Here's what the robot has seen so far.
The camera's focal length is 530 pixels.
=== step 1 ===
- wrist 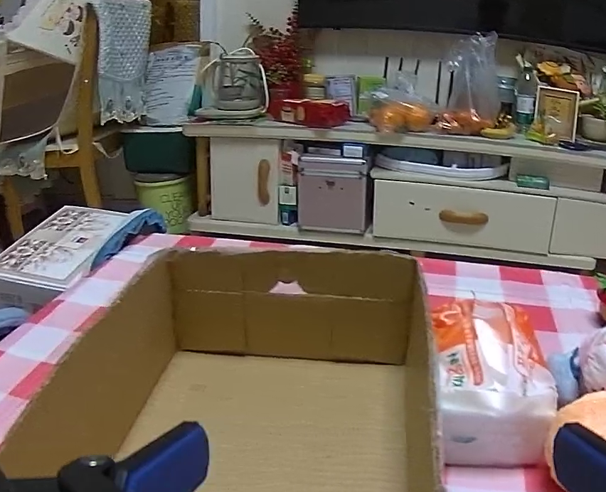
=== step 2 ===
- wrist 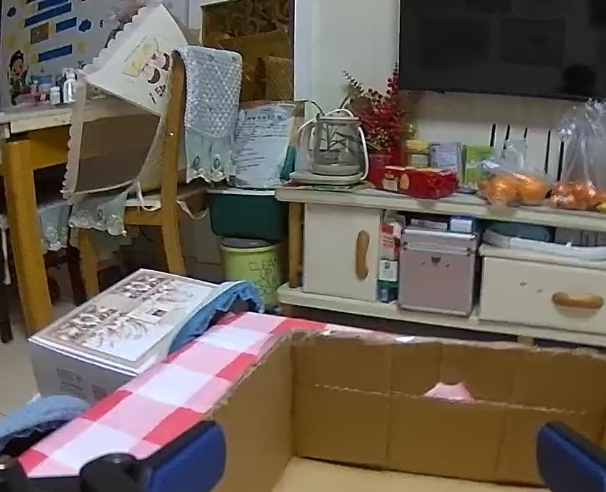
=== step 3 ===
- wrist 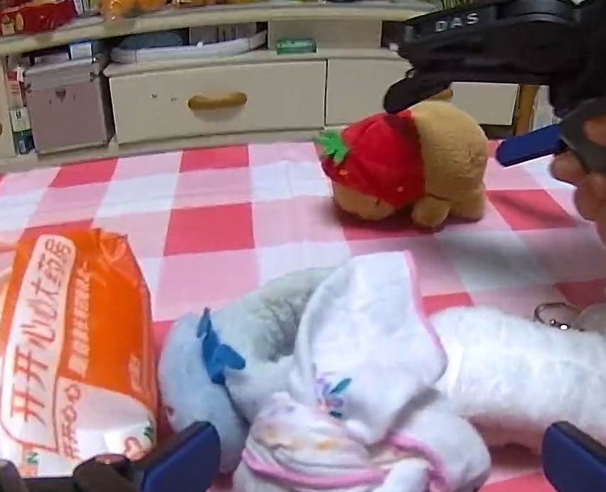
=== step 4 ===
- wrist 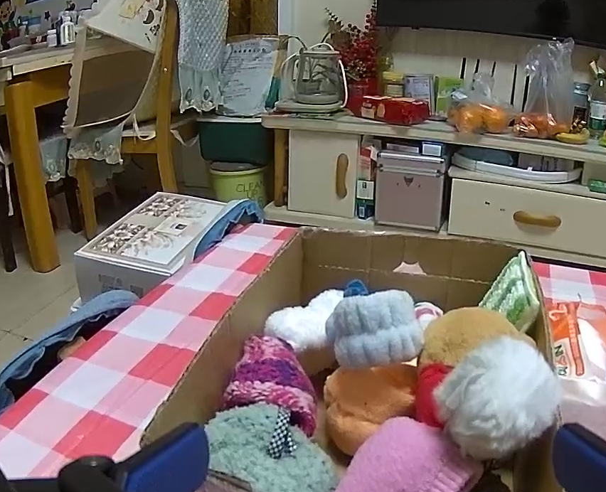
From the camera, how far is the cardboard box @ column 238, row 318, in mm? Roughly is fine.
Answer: Approximately 362 mm.
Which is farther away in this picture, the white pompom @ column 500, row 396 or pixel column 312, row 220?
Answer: Pixel column 312, row 220.
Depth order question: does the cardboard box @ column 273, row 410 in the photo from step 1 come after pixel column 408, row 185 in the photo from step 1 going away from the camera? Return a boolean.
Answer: False
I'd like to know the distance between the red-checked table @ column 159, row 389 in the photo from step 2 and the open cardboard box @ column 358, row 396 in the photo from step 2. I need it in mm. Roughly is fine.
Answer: Approximately 202 mm.
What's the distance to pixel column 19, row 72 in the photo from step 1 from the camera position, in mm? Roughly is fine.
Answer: Approximately 1377 mm.
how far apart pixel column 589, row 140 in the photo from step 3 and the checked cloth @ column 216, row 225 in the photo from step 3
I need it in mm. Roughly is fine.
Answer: Approximately 217 mm.
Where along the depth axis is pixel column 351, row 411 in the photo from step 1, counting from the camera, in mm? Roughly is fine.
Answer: Approximately 375 mm.
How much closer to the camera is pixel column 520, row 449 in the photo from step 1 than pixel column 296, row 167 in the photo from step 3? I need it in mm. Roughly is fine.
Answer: 85 mm.
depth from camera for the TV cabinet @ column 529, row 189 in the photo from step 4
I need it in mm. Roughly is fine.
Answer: Approximately 1397 mm.
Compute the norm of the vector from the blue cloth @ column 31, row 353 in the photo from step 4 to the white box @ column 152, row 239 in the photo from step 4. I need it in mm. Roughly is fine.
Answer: Approximately 310 mm.
